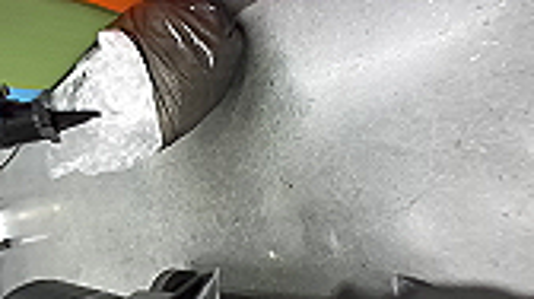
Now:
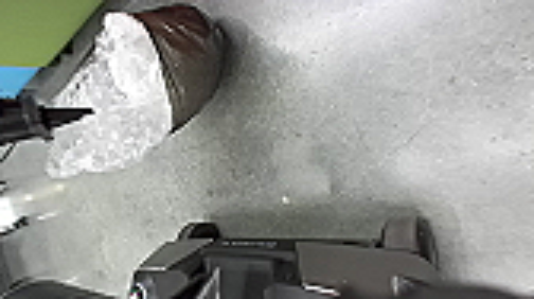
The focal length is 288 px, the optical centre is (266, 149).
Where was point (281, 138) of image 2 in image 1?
[271, 186]
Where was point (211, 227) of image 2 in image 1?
[189, 276]
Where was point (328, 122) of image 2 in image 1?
[322, 175]
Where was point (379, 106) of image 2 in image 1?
[378, 164]
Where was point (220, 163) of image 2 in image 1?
[207, 207]
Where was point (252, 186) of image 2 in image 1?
[238, 235]
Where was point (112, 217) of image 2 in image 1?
[93, 251]
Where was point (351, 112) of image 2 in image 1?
[347, 167]
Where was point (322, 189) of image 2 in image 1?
[312, 248]
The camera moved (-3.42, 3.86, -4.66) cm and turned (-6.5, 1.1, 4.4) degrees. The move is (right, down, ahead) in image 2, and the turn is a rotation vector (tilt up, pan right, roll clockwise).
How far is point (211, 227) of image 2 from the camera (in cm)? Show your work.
Same point in image 1: (189, 276)
Lens distortion: small
With the camera's turn undone = (189, 276) rotated by (6.5, -1.1, -4.4) degrees = (195, 245)
Shift in y = 245 - 227 = 18 px
Pixels from centre = 245 - 149 = 96 px
Depth = (focal length * move down - pixels from centre * move ahead) / shift = (288 * 3.86 - 96 * (-4.66)) / 18 = (1111.68 - (-447.36)) / 18 = 1559.04 / 18 = 86.6 cm
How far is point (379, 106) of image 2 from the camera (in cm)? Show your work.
Same point in image 1: (378, 164)
Lens distortion: small
With the camera's turn undone = (378, 164) rotated by (6.5, -1.1, -4.4) degrees = (371, 123)
Shift in y = 123 - 106 = 17 px
Pixels from centre = 123 - 149 = -26 px
Depth = (focal length * move down - pixels from centre * move ahead) / shift = (288 * 3.86 - (-26) * (-4.66)) / 17 = (1111.68 - 121.16) / 17 = 990.52 / 17 = 58.3 cm
